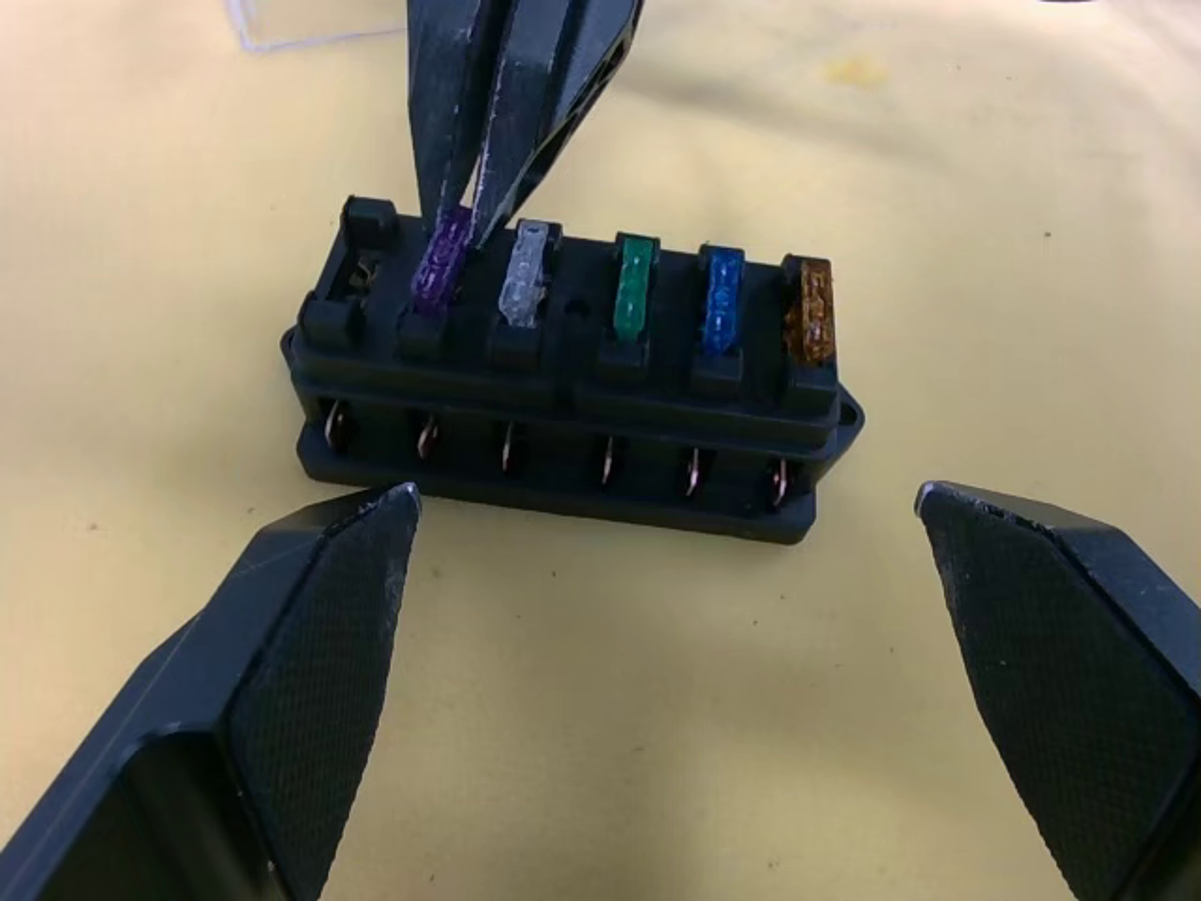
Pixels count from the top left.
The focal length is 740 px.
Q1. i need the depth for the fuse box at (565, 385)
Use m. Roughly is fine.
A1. From where the picture was taken, the fuse box at (565, 385) is about 0.12 metres away.

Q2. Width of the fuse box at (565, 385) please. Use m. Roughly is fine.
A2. The fuse box at (565, 385) has a width of 0.05 metres.

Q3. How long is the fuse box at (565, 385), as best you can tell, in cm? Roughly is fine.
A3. The span of the fuse box at (565, 385) along its longest direction is 11 centimetres.

